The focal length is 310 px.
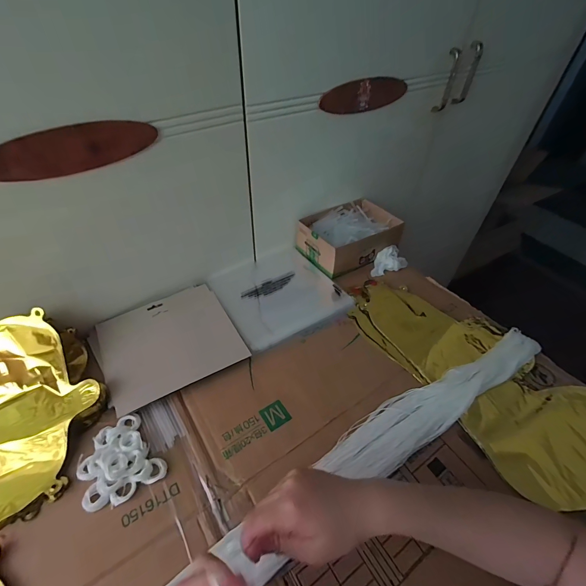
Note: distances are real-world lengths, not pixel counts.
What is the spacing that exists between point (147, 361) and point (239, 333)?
0.481ft

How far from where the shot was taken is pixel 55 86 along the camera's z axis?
0.563 metres

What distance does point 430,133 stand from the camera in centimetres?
73.0

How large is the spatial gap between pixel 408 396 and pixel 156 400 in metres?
0.352

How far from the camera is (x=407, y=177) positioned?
79.7 cm

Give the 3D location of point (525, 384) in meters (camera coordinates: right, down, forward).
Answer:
(0.357, 0.142, 0.493)

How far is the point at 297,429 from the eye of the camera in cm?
41.0

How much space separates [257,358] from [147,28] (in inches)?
26.81

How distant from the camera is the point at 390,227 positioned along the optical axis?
664 millimetres

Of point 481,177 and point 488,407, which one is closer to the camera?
point 488,407

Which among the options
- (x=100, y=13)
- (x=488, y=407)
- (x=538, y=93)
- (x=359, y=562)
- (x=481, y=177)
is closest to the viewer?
(x=359, y=562)

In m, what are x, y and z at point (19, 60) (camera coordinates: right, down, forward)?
(-0.469, -0.397, 0.525)

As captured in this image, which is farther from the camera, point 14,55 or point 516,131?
point 516,131

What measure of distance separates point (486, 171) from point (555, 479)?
1.034m

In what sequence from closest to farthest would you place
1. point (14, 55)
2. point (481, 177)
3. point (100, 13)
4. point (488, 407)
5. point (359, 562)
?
1. point (359, 562)
2. point (488, 407)
3. point (14, 55)
4. point (100, 13)
5. point (481, 177)

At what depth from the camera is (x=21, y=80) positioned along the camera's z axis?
0.529 metres

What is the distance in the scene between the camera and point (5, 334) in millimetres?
422

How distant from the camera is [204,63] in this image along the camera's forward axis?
663mm

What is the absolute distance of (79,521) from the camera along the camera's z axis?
0.329m

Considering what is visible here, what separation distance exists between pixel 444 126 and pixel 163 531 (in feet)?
4.029

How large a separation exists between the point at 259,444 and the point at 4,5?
0.803 m

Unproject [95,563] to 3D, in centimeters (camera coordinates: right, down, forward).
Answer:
(-20.3, 27.8, 30.7)
